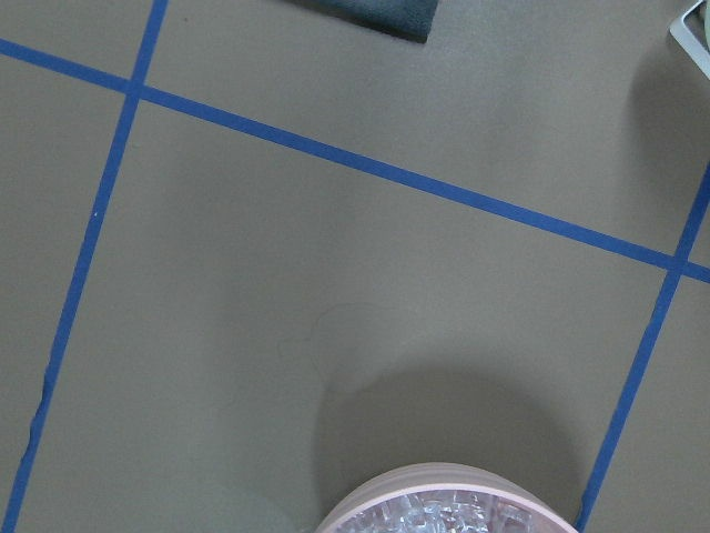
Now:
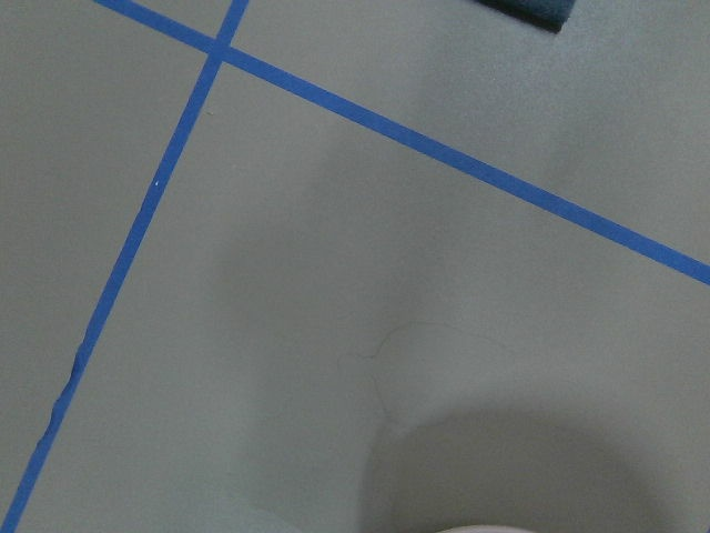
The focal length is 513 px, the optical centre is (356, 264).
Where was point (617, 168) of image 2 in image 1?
[488, 152]
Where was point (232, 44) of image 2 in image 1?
[146, 83]
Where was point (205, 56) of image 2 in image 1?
[123, 95]
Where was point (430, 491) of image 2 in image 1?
[372, 446]
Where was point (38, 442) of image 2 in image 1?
[21, 459]
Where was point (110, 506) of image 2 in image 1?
[95, 505]
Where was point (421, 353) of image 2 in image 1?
[348, 330]
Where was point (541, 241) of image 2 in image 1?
[435, 221]
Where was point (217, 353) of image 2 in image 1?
[172, 356]
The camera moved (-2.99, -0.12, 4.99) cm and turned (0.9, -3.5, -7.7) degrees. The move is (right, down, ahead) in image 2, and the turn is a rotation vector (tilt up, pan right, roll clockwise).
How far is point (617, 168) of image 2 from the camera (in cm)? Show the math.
Same point in image 1: (488, 152)
Lens distortion: small
With the camera's turn undone = (488, 152) rotated by (-0.9, 3.5, 7.7) degrees = (535, 179)
Parallax in x = 535 - 617 = -82 px
Pixels from centre = 535 - 356 = 179 px
Depth = (focal length * move right - pixels from centre * move ahead) / parallax = (513 * (-2.99) - 179 * 4.99) / (-82) = (-1533.87 - 893.21) / (-82) = -2427.08 / (-82) = 29.6 cm
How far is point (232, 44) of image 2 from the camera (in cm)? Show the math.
Same point in image 1: (146, 83)
Lens distortion: small
With the camera's turn undone = (146, 83) rotated by (-0.9, 3.5, 7.7) degrees = (207, 72)
Parallax in y = 72 - 44 = 28 px
Pixels from centre = 72 - 264 = -192 px
Depth = (focal length * move down - pixels from centre * move ahead) / parallax = (513 * (-0.12) - (-192) * 4.99) / 28 = (-61.56 - (-958.08)) / 28 = 896.52 / 28 = 32.0 cm
